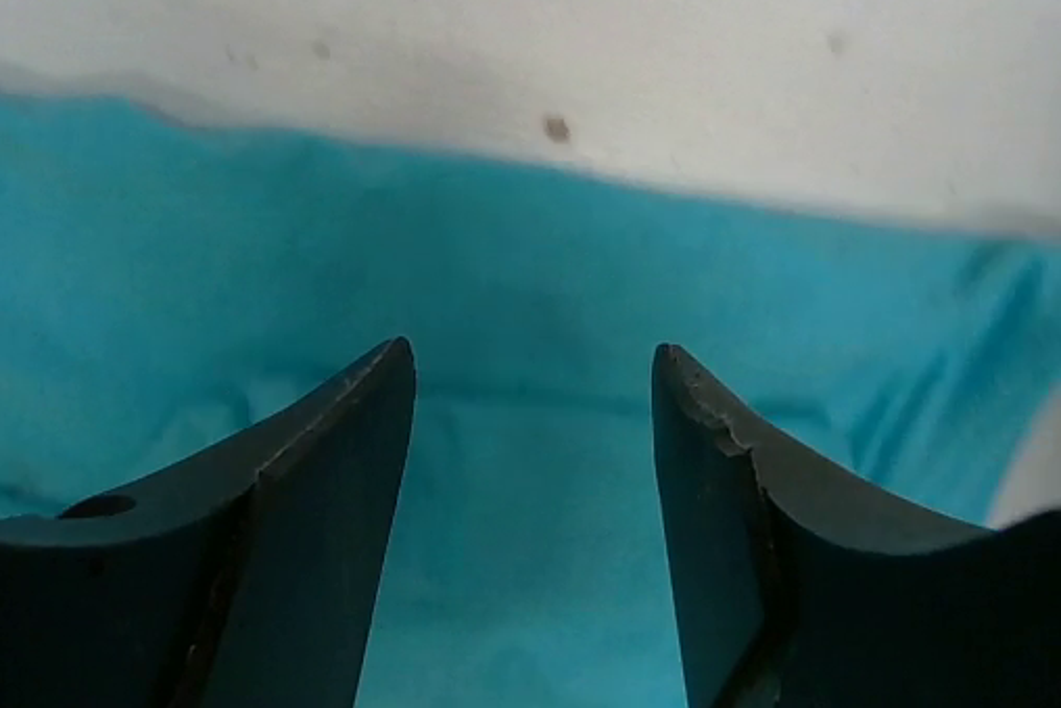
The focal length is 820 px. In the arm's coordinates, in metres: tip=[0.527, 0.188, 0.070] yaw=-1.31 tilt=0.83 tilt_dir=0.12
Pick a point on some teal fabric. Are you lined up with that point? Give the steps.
Teal fabric: pixel (126, 282)
Spot straight below the gripper: (509, 330)
Gap right in the image: about -0.084 m
Gap up in the image: about 0.012 m
Image right, in the arm's axes = (cos(yaw), sin(yaw)) = (cos(-1.31), sin(-1.31)) = (0.258, -0.966)
Image up, in the arm's axes = (-sin(yaw), cos(yaw)) = (0.966, 0.258)
Move = gap right * image right + gap up * image up = -0.084 * (0.258, -0.966) + 0.012 * (0.966, 0.258) = (-0.010, 0.084) m
New position = tip + move = (0.527, 0.188) + (-0.010, 0.084) = (0.517, 0.272) m
Length of the move = sqrt((-0.010)^2 + 0.084^2) = 0.085 m
Lined up (within 0.02 m)? 0.085 >= 0.02, so no
